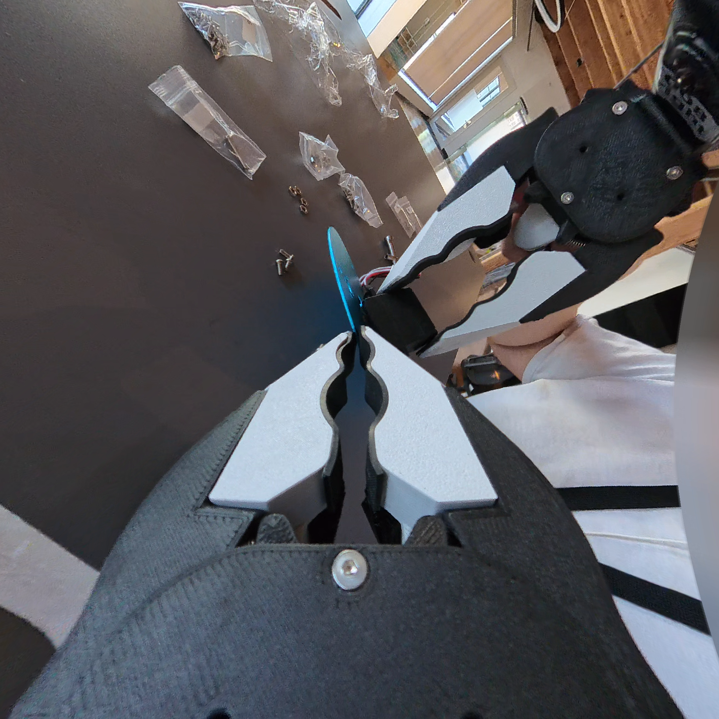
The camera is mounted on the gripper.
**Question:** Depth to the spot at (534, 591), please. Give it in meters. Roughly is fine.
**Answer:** It's about 0.05 m away.

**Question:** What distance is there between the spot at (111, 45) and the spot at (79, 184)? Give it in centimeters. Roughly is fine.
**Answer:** Roughly 10 cm.

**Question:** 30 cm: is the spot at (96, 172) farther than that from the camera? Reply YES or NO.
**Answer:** NO

